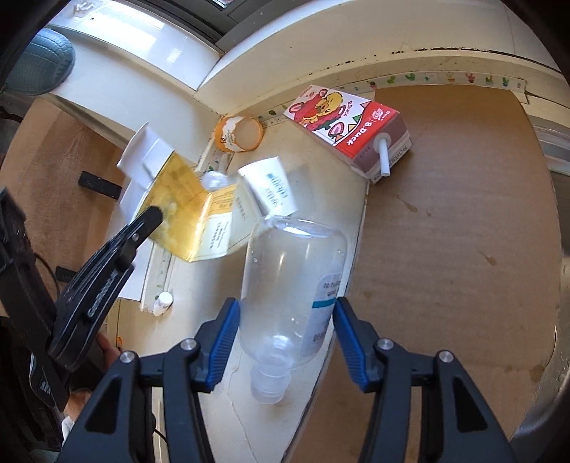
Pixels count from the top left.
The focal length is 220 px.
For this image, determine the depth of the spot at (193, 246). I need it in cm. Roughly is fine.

The camera sees the spot at (193, 246) at a depth of 20 centimeters.

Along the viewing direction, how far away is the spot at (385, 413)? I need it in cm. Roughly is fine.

The spot at (385, 413) sits 4 centimeters from the camera.

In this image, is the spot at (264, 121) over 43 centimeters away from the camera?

No.

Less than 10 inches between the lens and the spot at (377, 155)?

Yes.

